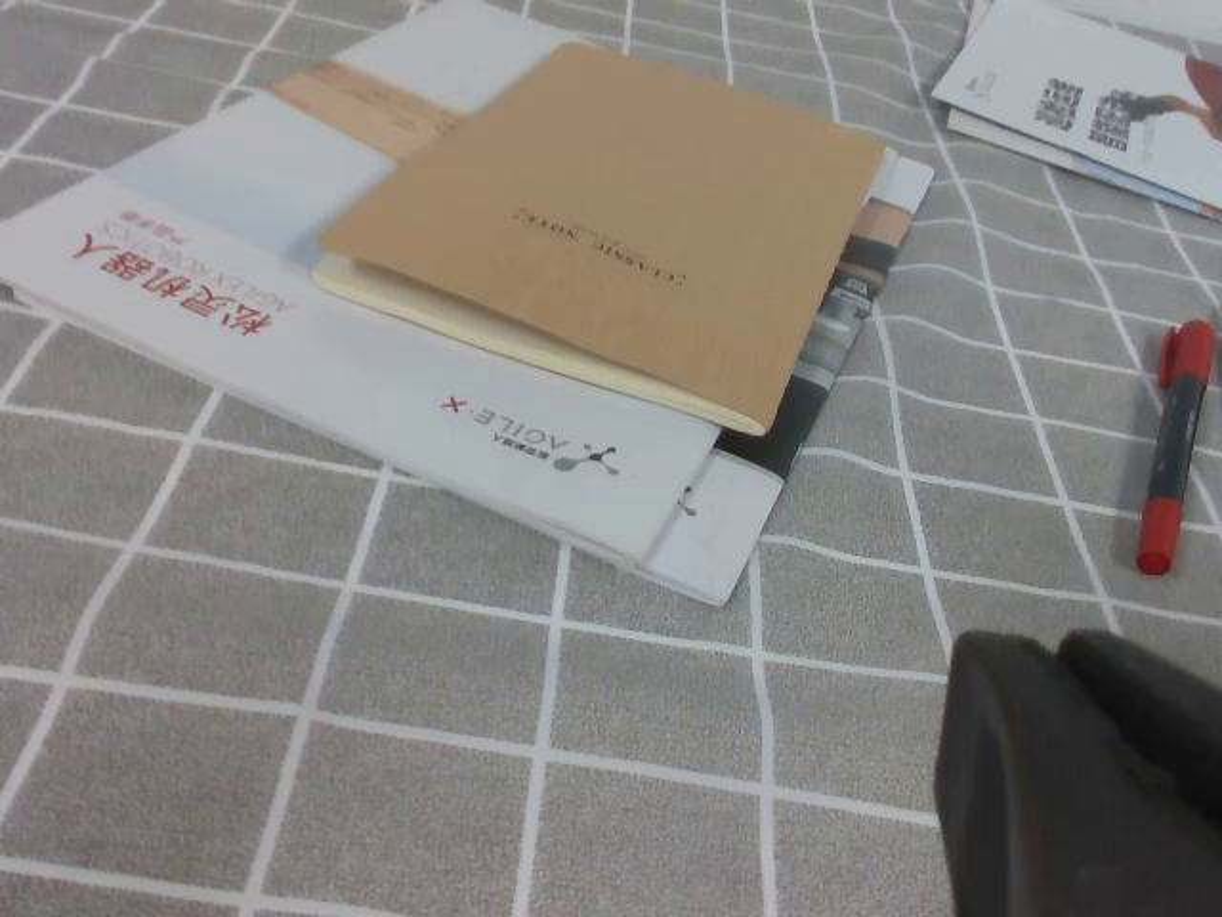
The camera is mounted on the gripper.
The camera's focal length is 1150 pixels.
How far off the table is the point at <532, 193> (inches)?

0.6 inches

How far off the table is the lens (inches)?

8.1 inches

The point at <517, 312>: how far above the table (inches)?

0.7 inches

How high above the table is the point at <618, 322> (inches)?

0.6 inches

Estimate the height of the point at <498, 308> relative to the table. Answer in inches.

0.7 inches

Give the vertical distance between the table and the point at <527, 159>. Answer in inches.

0.6 inches

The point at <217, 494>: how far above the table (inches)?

0.0 inches

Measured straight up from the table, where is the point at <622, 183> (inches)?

0.6 inches

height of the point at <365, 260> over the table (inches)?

0.7 inches

